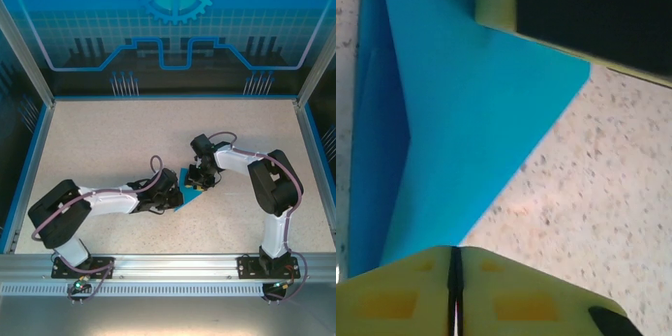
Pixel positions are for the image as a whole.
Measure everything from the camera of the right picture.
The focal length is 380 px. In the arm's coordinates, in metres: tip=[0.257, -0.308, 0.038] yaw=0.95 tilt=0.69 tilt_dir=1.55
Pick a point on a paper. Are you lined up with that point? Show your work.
Paper: at (451, 117)
Spot straight below the gripper: (407, 229)
Offset right in the image ≈ 0.015 m
Offset up in the image ≈ 0.034 m
Image right, in the arm's axes = (cos(yaw), sin(yaw)) = (cos(0.95), sin(0.95)) = (0.582, 0.813)
Image up, in the arm's axes = (-sin(yaw), cos(yaw)) = (-0.813, 0.582)
Move = offset right * image right + offset up * image up = 0.015 * (0.582, 0.813) + 0.034 * (-0.813, 0.582) = (-0.019, 0.032) m
Target = tip + move = (0.257, -0.308) + (-0.019, 0.032) = (0.238, -0.276) m
Length of the move = sqrt((-0.019)^2 + 0.032^2) = 0.037 m
Lined up (within 0.02 m)? 0.037 >= 0.02, so no
